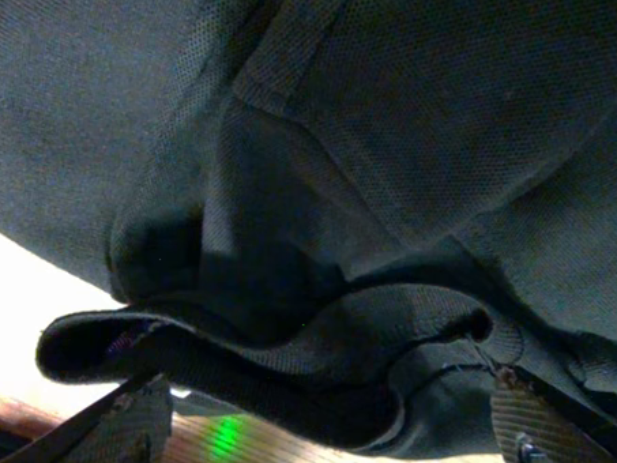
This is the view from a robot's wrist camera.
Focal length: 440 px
Prompt: the depth at the surface at [369, 147] in cm? Roughly is fine. Say it as you would aloud.
Response: ten centimetres

Prompt: Range to the surface at [384, 196] in cm? Roughly is fine. Say it as you would aloud.
Response: ten centimetres

Prompt: Depth estimate for the surface at [382, 33], please. (Unit: cm) Roughly is fine. Say it as you would aloud.
Response: nine centimetres

Prompt: In this picture, how far from the camera is the surface at [463, 49] in cm? Roughly is fine. Say it as you would aloud.
Response: nine centimetres

Prompt: What's the depth to the surface at [371, 309] in cm? Roughly is fine. Say it as you would aloud.
Response: twelve centimetres

Prompt: How distant is the surface at [384, 196] from the surface at [514, 113] in cm? Roughly is fine. Say it as you would aloud.
Response: three centimetres

